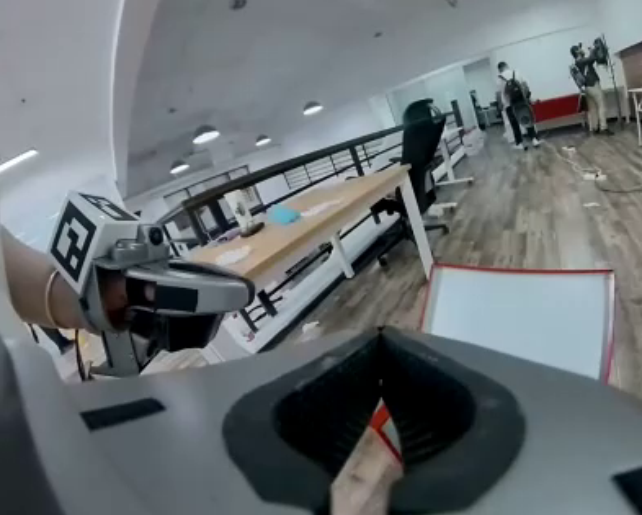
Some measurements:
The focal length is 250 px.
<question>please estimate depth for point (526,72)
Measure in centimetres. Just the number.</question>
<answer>292</answer>
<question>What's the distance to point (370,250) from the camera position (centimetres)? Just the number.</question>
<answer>224</answer>
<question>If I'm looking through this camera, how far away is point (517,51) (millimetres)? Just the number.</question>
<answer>2824</answer>
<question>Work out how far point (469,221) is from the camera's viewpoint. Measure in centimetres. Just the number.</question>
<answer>189</answer>
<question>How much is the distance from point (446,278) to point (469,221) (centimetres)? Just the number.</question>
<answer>177</answer>
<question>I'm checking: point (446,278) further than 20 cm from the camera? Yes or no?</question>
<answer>Yes.</answer>
